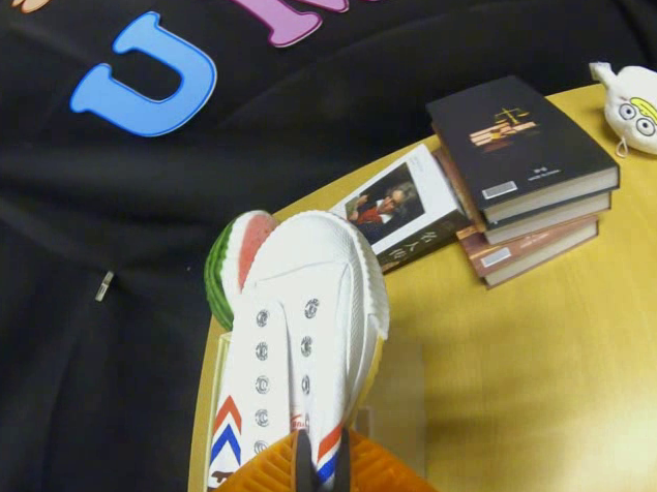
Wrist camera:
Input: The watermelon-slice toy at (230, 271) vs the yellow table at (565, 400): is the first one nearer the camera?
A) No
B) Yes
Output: A
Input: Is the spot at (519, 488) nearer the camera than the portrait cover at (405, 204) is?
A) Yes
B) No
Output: A
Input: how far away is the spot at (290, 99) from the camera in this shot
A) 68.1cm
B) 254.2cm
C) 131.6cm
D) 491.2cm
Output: A
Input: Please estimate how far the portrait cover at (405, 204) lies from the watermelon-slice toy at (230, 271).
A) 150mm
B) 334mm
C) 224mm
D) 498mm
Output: B
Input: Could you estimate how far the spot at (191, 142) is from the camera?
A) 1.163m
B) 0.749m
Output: B
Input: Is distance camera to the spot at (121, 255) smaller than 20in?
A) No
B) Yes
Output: A
